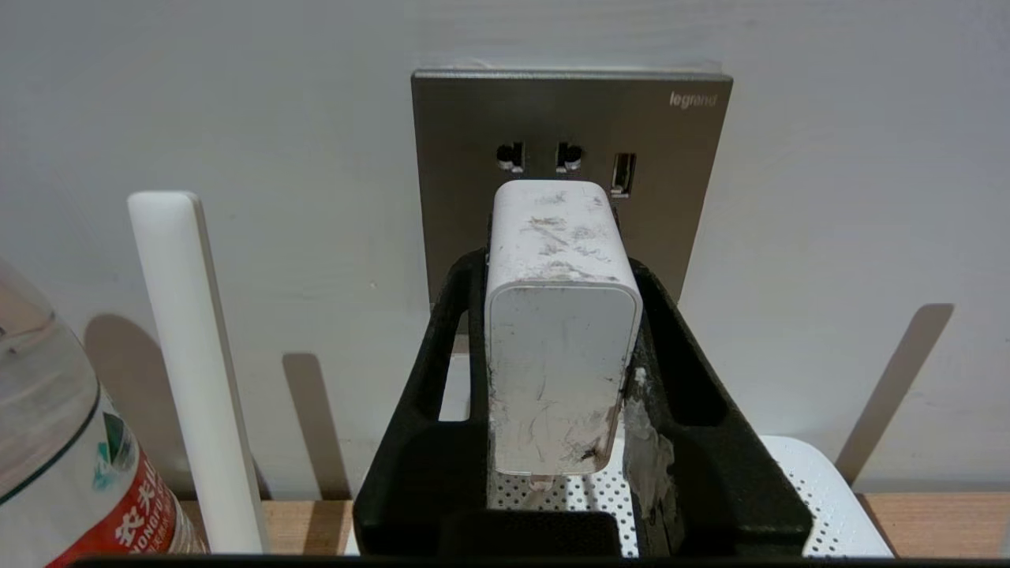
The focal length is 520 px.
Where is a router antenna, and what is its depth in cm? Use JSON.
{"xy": [189, 356], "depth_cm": 11.6}
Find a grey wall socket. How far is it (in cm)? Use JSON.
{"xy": [473, 158], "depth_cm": 14.2}
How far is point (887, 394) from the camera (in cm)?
21.2
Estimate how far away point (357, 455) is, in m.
0.23
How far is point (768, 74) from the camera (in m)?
0.14
